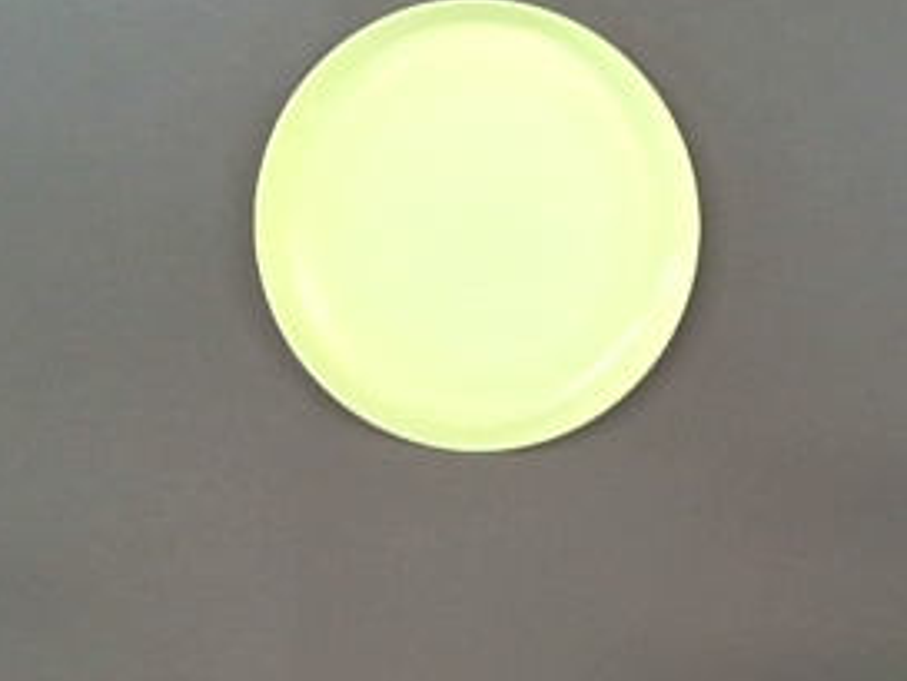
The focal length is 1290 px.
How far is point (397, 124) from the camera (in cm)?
53.5
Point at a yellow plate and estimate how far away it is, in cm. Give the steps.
Location: (473, 187)
Edge pixels: (257, 224), (696, 224)
Size in pixels = 696 − 257 = 439 px
Actual size ≈ 18.5 cm
Distance = focal length × actual size ÷ size in pixels = 1290 × 18.5 ÷ 439 = 54.4 cm
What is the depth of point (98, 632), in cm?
60.5
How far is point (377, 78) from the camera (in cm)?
52.9
